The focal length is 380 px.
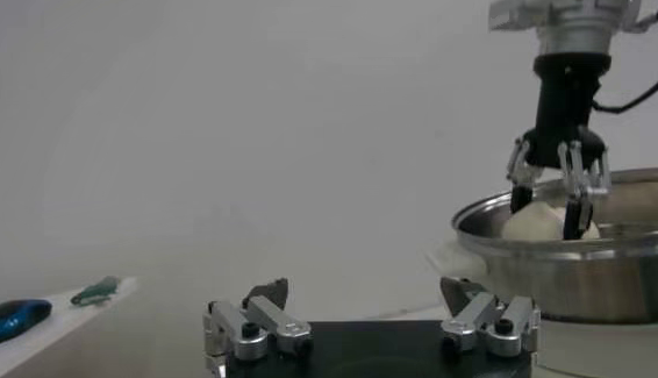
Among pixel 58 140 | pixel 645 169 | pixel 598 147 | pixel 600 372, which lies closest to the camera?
pixel 600 372

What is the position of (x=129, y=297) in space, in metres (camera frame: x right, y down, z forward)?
(-0.362, 0.196, 0.703)

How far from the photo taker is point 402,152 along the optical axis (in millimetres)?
698

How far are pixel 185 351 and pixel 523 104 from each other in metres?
0.786

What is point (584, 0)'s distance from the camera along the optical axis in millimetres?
335

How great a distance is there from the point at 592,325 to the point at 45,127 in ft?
2.642

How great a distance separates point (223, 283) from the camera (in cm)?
71.1

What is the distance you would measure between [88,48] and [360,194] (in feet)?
1.699

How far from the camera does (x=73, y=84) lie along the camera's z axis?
649 mm

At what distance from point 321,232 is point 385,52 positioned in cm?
34.1

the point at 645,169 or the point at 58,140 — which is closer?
the point at 645,169

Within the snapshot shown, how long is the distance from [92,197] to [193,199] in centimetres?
17.0

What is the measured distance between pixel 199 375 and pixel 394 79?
26.28 inches

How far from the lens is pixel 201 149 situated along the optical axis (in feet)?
2.214

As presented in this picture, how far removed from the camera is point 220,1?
648mm

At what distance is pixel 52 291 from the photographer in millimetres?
690

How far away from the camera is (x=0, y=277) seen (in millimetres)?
681

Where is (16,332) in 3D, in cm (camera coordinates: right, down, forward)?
(-35.9, 16.5, 44.9)

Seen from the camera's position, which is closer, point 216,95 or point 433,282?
point 216,95

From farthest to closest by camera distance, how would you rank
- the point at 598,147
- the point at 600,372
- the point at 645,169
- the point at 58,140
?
the point at 58,140
the point at 645,169
the point at 598,147
the point at 600,372

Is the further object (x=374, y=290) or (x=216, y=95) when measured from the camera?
(x=374, y=290)

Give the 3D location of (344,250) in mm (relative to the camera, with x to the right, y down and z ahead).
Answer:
(30, 116, 717)

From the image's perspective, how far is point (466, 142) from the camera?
699mm
